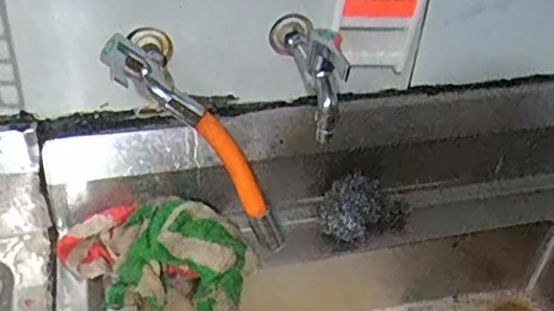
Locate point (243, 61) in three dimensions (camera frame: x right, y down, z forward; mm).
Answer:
(-38, -106, 677)

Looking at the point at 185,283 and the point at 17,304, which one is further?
the point at 185,283

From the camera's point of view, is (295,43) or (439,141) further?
(439,141)

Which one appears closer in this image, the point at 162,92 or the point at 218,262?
the point at 162,92

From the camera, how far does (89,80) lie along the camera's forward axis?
2.018ft

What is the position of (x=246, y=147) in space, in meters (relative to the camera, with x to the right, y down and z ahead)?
(-0.035, -0.009, 0.681)

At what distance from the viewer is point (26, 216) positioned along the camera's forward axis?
0.648 meters

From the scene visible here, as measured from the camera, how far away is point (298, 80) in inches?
25.87

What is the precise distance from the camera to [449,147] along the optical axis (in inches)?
35.89

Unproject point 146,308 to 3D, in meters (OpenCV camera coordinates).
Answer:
(-0.131, 0.154, 0.604)

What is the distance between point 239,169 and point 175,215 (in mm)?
88

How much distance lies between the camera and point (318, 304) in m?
0.931

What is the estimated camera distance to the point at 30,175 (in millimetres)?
622

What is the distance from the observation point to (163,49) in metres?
0.610

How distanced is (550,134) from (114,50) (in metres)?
0.623

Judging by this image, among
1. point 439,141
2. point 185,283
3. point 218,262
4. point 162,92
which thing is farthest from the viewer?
point 439,141

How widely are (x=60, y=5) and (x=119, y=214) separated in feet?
0.750

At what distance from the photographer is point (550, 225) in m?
0.819

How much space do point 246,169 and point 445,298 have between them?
0.384 meters

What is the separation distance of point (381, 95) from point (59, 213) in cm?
45.0

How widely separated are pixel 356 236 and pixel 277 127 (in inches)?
5.91

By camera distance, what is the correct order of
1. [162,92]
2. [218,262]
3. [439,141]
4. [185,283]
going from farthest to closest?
[439,141], [185,283], [218,262], [162,92]

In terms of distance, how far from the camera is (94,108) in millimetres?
628
